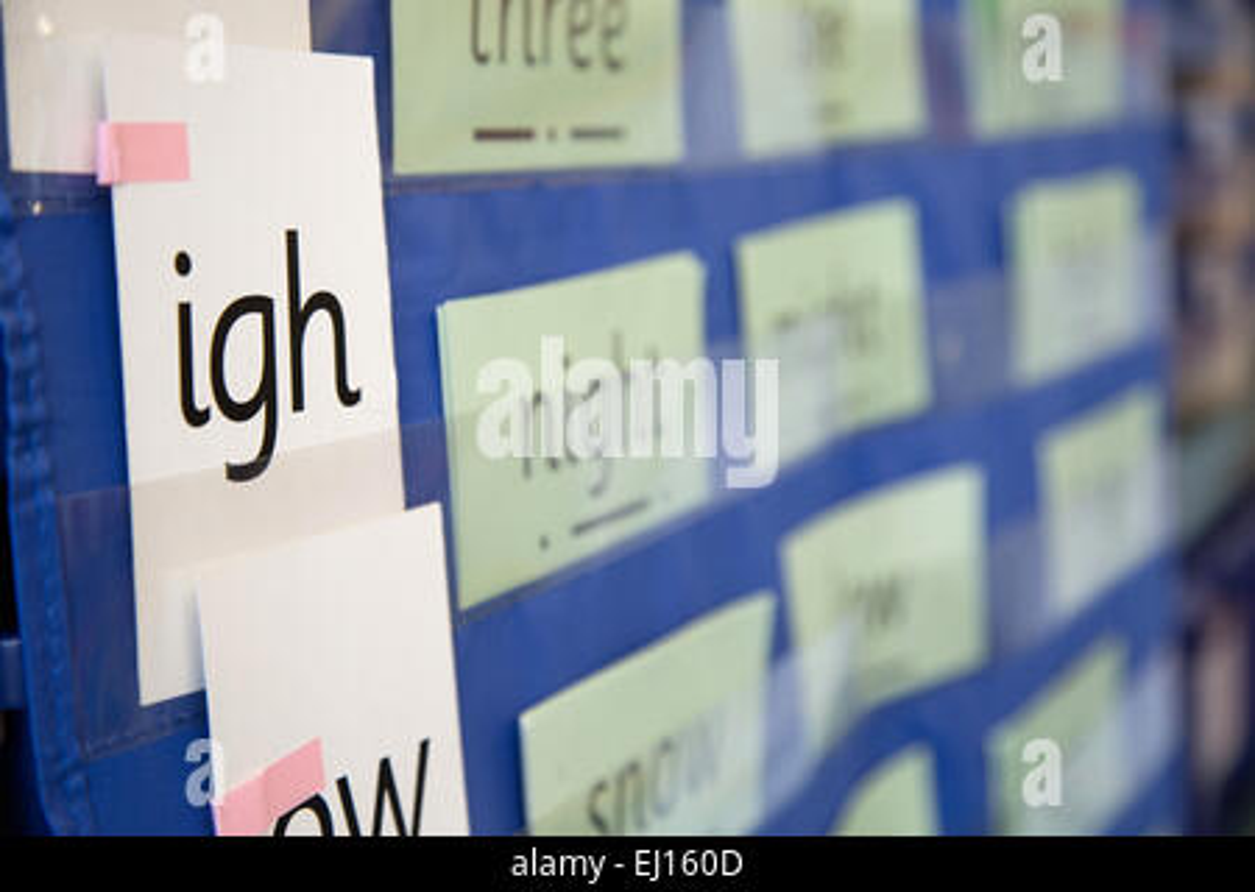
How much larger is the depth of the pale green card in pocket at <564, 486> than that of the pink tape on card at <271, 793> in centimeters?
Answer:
10.5
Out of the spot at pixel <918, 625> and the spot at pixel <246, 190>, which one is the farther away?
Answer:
spot at pixel <918, 625>
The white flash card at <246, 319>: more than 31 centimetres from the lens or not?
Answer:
Yes
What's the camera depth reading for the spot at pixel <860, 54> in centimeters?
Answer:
100.3
